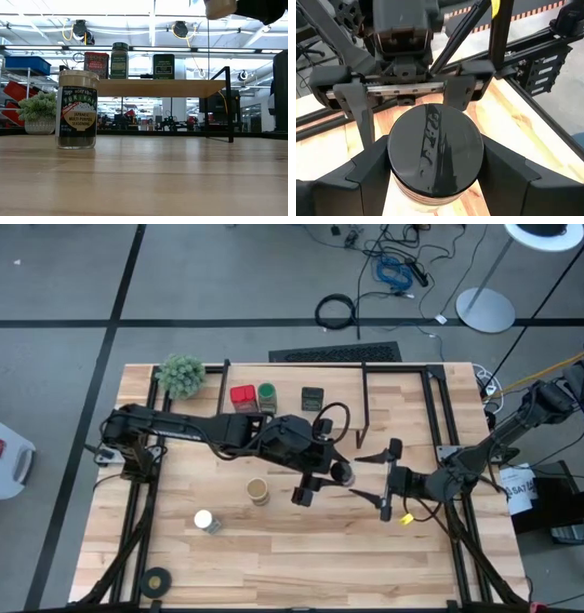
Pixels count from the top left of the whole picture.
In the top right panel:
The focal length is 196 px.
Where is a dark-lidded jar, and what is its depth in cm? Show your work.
Pixel: (435, 147)
Edges: (388, 150), (484, 150)
Span in the image = 484 - 388 = 96 px
Physical span ≈ 4.2 cm
Distance = focal length × physical span / span in the image = 196 × 4.2 / 96 = 8.6 cm
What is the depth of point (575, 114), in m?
1.34
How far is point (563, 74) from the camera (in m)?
1.58
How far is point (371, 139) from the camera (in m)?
0.18
